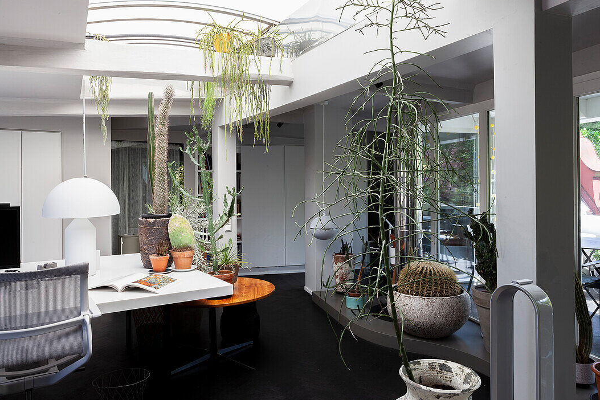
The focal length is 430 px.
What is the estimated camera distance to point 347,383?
3.10 m

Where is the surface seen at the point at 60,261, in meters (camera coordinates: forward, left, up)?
(3.60, 2.00, -0.52)

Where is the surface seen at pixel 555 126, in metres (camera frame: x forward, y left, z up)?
(1.87, -1.12, 0.32)

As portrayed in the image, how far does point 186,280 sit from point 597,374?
8.88 feet

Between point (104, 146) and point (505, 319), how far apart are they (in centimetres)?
632

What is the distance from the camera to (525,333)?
6.08ft

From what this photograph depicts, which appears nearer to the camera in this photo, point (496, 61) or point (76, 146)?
point (496, 61)

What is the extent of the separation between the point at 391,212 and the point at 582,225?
8.36ft

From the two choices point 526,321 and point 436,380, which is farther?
point 526,321

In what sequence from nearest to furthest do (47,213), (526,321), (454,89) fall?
(526,321) → (47,213) → (454,89)

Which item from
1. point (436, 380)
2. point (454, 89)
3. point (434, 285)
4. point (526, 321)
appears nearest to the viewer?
point (436, 380)

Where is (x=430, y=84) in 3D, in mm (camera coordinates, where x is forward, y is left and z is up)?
(4491, -1362, 1205)

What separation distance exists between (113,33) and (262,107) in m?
1.81

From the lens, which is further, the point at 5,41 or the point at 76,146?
the point at 76,146

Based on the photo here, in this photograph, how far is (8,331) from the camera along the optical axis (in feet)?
6.17

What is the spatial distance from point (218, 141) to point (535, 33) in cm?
488

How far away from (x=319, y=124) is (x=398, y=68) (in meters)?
2.45

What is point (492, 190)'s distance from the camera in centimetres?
425

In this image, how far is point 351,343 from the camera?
397 centimetres

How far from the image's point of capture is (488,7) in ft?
6.74

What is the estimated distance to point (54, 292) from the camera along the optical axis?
2024 mm

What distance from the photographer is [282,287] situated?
6155 mm

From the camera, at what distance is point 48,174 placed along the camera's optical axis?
6088 mm
